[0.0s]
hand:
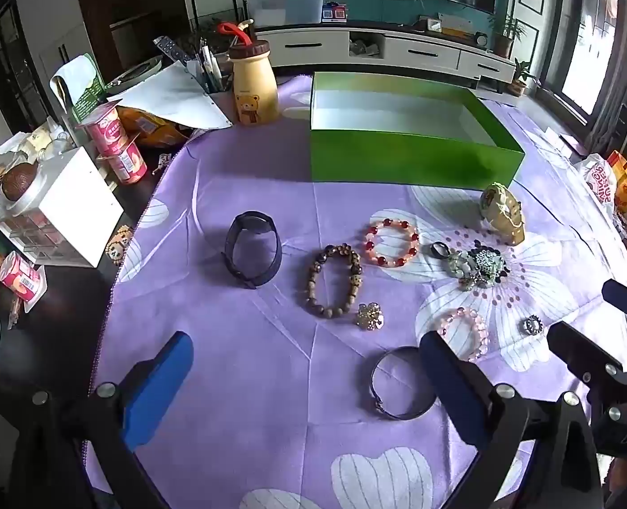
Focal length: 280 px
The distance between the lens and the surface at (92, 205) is 0.251 m.
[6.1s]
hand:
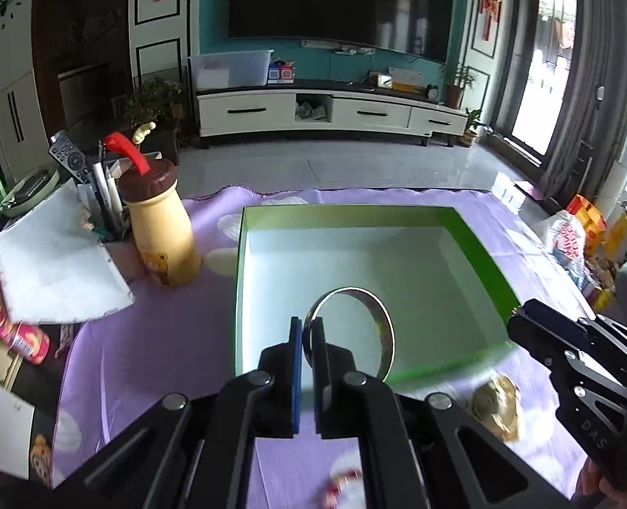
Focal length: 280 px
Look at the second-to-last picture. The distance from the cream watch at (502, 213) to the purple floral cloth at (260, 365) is 0.293 m.
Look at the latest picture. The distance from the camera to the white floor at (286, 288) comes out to 0.308 m.
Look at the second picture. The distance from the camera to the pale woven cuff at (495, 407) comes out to 0.179 m.
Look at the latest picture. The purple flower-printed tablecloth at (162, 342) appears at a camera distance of 0.243 m.
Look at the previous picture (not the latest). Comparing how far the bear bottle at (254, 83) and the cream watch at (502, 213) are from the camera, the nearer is the cream watch.
